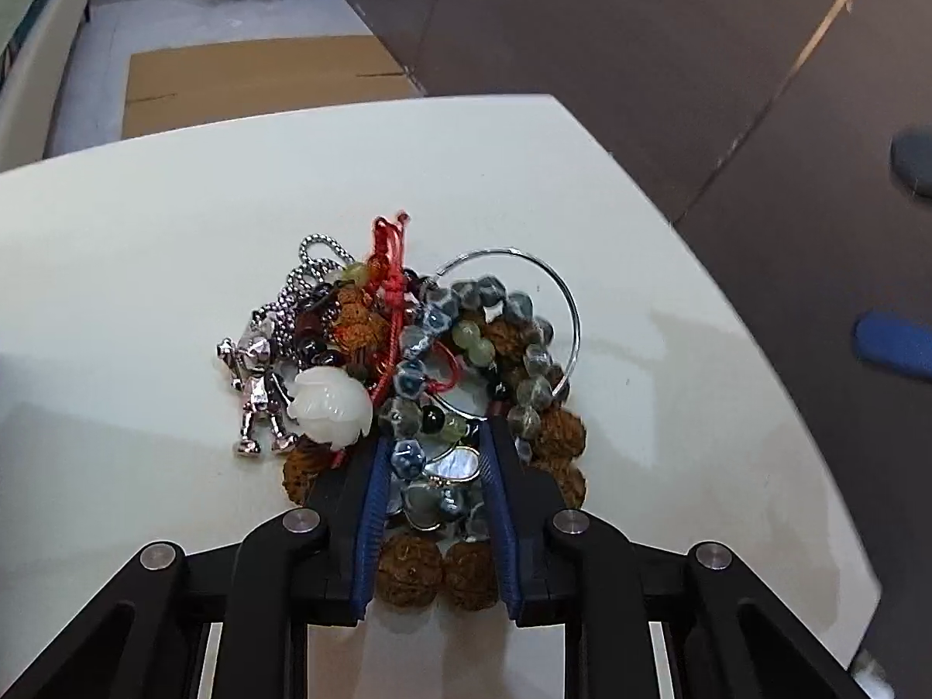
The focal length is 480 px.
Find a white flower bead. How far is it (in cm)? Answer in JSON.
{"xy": [330, 406], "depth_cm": 9.7}
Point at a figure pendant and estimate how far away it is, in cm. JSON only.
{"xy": [259, 389], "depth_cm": 12.6}
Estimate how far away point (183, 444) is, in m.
0.114
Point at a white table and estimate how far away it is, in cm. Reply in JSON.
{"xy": [119, 327], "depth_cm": 12.6}
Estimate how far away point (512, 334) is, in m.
0.134
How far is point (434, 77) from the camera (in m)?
0.985
